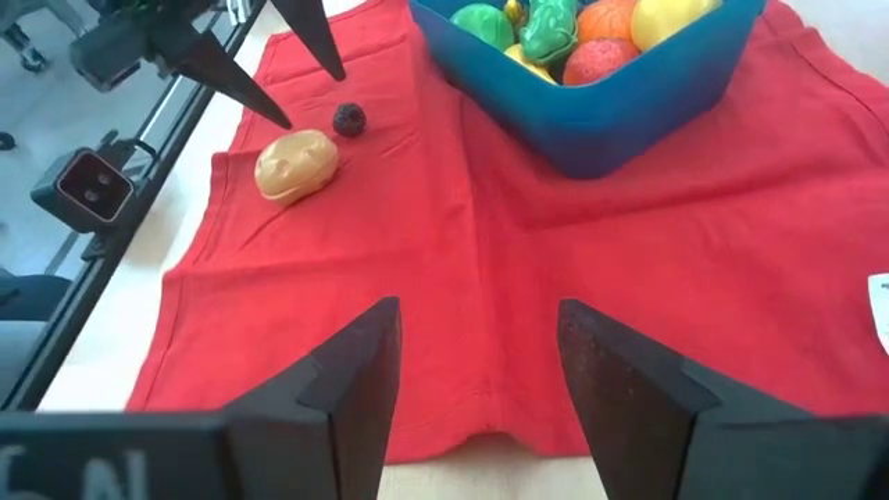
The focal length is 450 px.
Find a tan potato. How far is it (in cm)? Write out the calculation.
Position in the image: (297, 161)
Endpoints: (257, 184), (335, 145)
Size in the image = sqrt((335 - 257)^2 + (184 - 145)^2) = 87 px
Physical size: about 5.6 cm
Distance from the camera = focal length * physical size / size in the image = 450 * 5.6 / 87 = 29.0 cm
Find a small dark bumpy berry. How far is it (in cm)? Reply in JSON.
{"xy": [350, 120], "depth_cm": 32.6}
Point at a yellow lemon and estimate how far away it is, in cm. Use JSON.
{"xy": [661, 21], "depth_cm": 22.6}
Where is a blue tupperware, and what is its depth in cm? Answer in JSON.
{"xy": [591, 124], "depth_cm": 20.9}
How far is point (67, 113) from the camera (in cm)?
283.4
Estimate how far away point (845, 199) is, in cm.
19.4
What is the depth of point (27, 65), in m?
3.48
